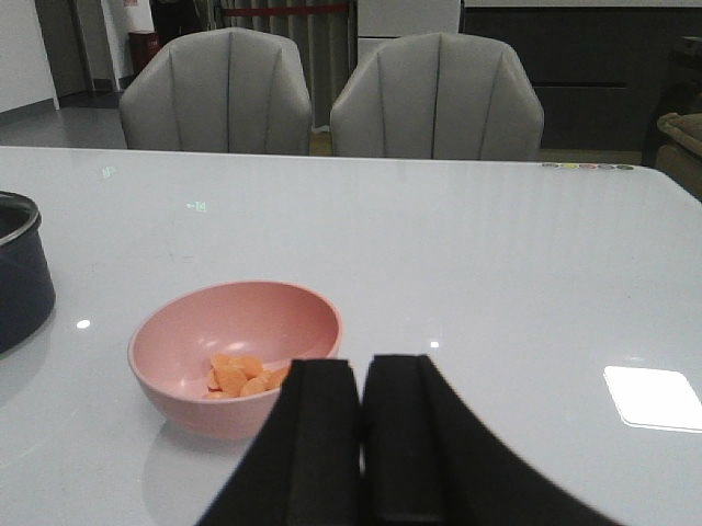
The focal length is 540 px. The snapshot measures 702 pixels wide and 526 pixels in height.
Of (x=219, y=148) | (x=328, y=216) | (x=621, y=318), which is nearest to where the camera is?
(x=621, y=318)

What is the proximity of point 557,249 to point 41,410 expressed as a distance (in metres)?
0.501

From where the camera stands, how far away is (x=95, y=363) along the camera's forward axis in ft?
1.362

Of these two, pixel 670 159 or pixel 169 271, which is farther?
pixel 670 159

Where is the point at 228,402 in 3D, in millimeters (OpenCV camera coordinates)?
(-65, 83, 295)

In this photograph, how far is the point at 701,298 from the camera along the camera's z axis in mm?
487

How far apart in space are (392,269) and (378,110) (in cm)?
80.9

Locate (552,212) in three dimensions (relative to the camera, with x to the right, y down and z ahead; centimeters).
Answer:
(25.9, -4.8, 68.8)

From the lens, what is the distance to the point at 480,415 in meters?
0.363

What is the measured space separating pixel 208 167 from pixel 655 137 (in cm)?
140.2

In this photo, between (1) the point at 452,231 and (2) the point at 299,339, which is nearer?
(2) the point at 299,339

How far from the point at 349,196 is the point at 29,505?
52.3cm

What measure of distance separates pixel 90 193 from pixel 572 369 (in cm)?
65.9

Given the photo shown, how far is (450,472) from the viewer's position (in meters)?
0.076

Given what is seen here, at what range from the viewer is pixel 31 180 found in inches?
32.05

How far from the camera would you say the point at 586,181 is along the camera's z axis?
0.791 metres

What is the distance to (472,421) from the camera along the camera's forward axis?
0.087m

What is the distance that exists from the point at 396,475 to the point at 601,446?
31.3 cm

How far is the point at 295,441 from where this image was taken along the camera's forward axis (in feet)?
0.274

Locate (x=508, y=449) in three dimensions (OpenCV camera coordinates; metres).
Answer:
(0.024, 0.030, 0.082)

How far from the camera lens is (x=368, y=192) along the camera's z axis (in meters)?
0.761

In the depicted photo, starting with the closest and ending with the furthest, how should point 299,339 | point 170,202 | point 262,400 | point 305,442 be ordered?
point 305,442 → point 262,400 → point 299,339 → point 170,202

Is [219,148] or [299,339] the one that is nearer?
[299,339]
